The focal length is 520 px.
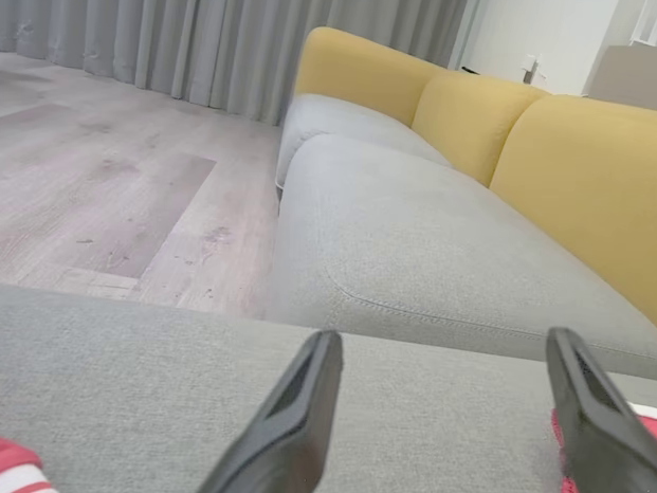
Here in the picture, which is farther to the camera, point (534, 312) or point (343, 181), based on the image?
point (343, 181)

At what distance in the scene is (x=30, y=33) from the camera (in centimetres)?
336.6

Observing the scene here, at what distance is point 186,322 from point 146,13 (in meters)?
3.40

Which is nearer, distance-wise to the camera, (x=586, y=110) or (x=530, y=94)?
(x=586, y=110)

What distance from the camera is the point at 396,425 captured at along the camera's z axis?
287 mm

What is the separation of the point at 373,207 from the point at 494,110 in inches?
40.92

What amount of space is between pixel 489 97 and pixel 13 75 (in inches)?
88.61

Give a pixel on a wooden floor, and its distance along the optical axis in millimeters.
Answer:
(29, 156), 1776 millimeters

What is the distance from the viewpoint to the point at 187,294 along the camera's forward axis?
45.88 inches

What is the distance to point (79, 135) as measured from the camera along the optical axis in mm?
2139

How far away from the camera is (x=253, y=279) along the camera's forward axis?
1.31 meters

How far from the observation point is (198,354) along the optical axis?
323mm

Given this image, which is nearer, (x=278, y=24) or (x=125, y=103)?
(x=125, y=103)

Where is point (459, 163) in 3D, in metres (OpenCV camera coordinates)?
(0.469, -0.302, 1.856)

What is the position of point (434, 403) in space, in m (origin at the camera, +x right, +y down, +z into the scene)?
(0.066, 0.100, 0.318)

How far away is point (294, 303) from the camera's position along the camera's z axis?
25.15 inches

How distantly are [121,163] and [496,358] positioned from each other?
5.860 ft

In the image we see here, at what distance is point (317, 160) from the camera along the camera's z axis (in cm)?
120.4
